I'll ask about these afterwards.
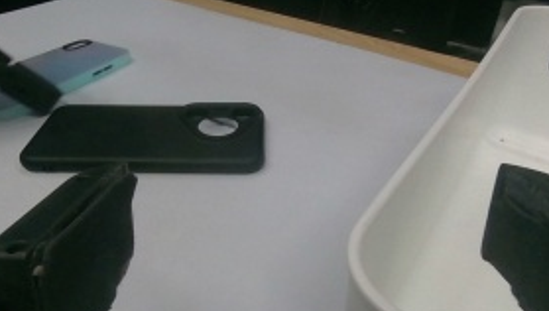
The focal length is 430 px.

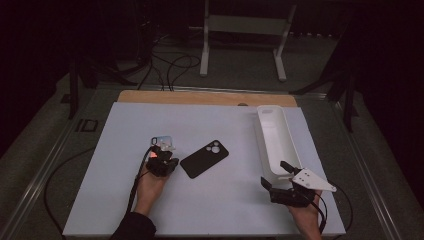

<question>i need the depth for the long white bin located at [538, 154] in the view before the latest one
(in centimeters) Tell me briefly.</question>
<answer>Roughly 30.5 centimeters from the viewpoint.</answer>
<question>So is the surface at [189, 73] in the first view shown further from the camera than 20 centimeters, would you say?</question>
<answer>yep</answer>
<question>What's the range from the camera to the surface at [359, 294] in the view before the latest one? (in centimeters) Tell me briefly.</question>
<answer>About 9.9 centimeters.</answer>
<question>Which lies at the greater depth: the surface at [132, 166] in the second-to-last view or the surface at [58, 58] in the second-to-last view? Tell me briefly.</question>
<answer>The surface at [58, 58] in the second-to-last view is more distant.</answer>
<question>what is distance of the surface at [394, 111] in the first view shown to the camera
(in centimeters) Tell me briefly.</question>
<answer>It's about 35.8 centimeters away.</answer>
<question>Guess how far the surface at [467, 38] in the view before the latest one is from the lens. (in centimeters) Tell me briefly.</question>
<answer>195.7 centimeters from the camera.</answer>
